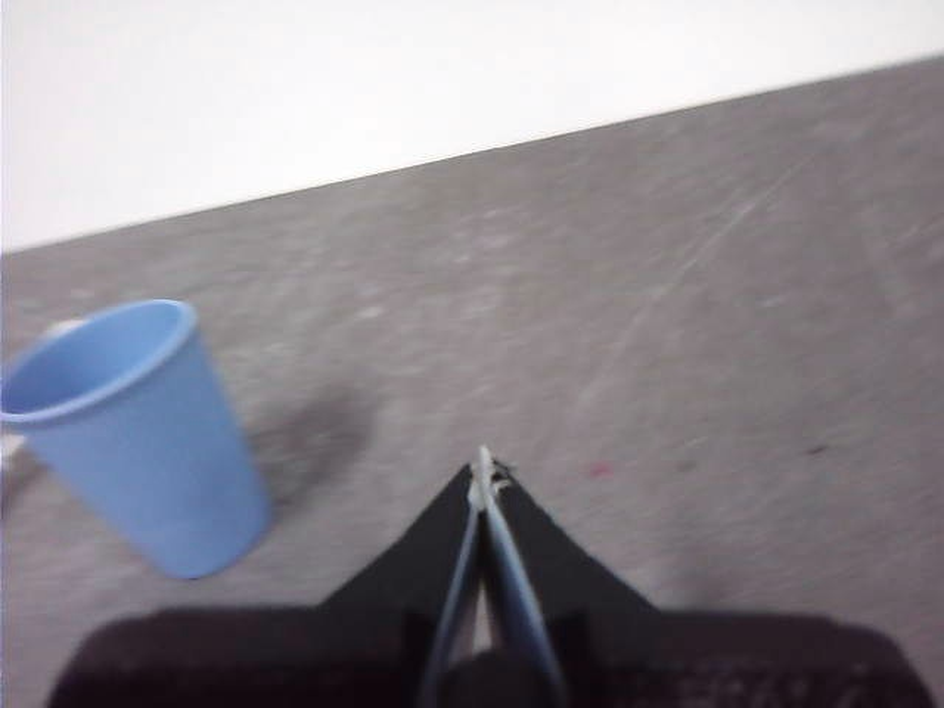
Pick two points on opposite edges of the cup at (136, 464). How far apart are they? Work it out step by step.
Physical span ≈ 12.2 cm
Edge pixels: (80, 322), (181, 577)
Span in pixels = √((181 − 80)² + (577 − 322)²) = 274 px
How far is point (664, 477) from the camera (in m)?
0.278
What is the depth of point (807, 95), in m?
0.607
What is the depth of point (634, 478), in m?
0.281
